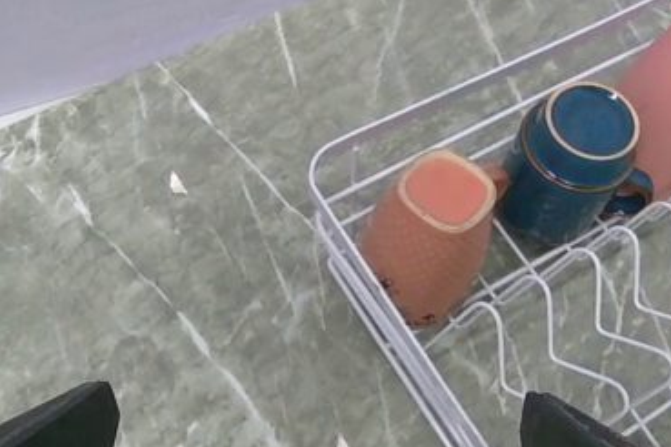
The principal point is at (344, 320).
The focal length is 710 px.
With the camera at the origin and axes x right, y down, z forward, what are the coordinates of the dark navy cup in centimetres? [11.7, -7.8, 36.5]
